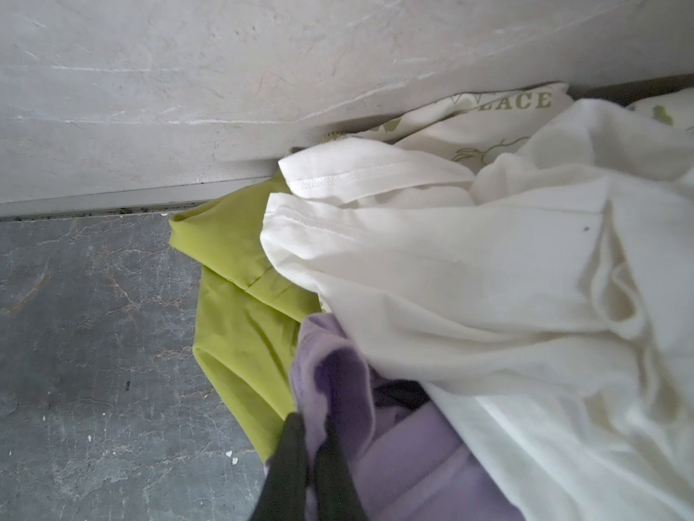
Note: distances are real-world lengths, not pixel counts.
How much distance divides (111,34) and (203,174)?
0.497 feet

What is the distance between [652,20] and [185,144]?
1.003ft

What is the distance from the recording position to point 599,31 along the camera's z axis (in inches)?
6.51

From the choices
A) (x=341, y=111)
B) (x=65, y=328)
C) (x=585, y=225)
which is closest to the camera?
(x=585, y=225)

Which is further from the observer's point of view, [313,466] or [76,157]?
[76,157]

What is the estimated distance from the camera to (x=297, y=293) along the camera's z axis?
19.2 centimetres

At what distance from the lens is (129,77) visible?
18.0 cm

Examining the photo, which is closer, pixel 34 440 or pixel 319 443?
pixel 319 443

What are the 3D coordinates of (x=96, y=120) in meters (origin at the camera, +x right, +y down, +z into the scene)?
(-0.209, -0.110, 0.218)

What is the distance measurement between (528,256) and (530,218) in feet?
0.047

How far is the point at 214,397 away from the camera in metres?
0.249

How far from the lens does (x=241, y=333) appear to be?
0.618 ft

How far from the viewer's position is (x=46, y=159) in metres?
0.275

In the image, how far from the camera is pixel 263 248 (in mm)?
187

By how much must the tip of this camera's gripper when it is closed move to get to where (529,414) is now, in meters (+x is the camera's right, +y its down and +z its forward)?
(0.081, 0.004, 0.027)

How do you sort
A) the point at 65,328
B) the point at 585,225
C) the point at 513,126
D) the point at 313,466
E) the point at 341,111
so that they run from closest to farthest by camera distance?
the point at 313,466 → the point at 585,225 → the point at 513,126 → the point at 341,111 → the point at 65,328

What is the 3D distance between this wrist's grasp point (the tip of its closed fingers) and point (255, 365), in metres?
0.104

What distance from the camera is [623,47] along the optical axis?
174 millimetres

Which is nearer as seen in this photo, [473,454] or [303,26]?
[473,454]

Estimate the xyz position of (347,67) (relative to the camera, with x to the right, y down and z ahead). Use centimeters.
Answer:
(-0.1, -11.0, 17.9)

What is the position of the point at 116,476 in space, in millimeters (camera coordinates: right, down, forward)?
(-219, 193, 250)

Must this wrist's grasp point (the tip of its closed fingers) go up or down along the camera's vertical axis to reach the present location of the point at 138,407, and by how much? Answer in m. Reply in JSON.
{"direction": "down", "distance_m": 0.084}

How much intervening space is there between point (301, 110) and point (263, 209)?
7.4 cm

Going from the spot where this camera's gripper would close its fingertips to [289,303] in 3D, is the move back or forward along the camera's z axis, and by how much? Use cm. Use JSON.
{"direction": "forward", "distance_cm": 9.7}

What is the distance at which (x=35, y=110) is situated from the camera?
0.205 meters

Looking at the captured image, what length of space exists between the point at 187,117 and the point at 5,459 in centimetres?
40.9

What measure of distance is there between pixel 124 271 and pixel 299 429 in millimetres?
317
